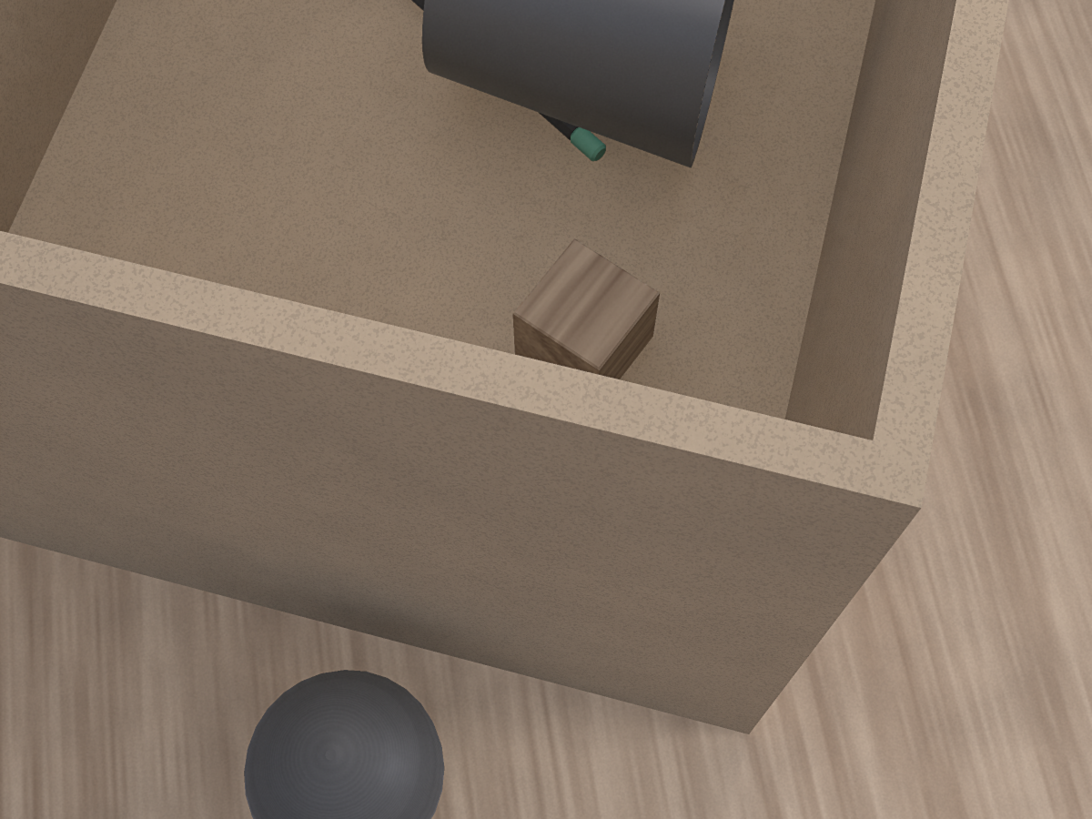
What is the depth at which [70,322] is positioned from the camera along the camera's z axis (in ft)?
0.855

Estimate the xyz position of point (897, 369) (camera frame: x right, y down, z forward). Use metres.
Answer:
(0.061, -0.007, 0.245)

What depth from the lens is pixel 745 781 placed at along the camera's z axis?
433mm

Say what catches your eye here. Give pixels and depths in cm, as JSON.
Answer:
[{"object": "ball", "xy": [344, 753], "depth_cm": 38.1}]

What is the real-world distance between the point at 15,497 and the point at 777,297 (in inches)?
10.09

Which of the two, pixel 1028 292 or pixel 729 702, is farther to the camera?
pixel 1028 292

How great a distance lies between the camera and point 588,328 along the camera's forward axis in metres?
0.451

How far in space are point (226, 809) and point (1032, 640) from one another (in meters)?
0.257

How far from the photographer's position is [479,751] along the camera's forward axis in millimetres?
436

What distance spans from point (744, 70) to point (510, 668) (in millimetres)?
240

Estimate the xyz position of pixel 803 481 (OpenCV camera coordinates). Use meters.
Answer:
(0.043, 0.012, 0.238)

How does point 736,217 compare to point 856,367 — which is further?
point 736,217

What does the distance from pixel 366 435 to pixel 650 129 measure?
0.743ft

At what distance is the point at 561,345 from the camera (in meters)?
0.449

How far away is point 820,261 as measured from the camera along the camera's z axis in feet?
1.610

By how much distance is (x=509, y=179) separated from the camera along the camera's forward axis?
0.511 meters

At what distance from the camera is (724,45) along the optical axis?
53.3 cm
